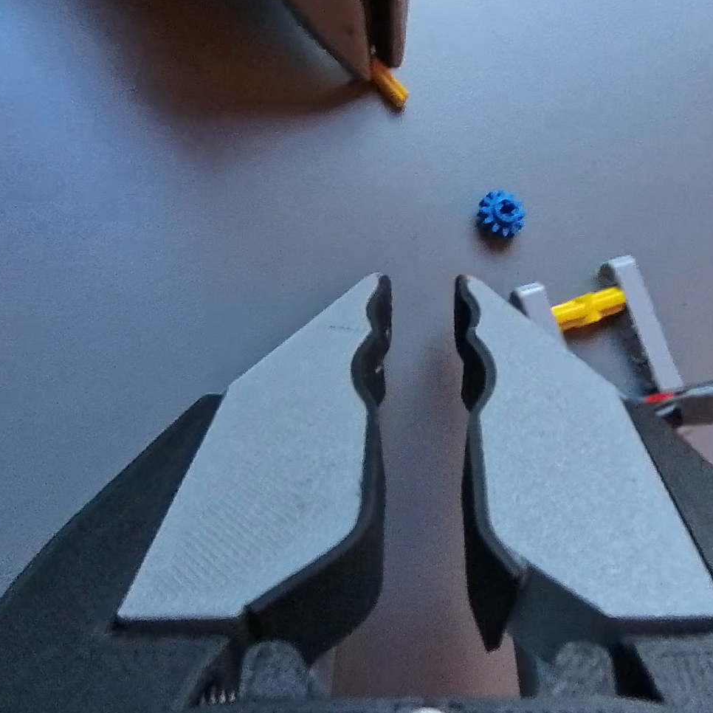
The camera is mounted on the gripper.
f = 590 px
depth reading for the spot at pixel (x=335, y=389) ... 9.8 cm
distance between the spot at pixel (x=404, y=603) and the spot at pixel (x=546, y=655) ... 7.9 cm
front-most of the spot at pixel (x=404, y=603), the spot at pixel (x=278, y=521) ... the spot at pixel (x=278, y=521)
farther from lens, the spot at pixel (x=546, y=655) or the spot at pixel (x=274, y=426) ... the spot at pixel (x=274, y=426)
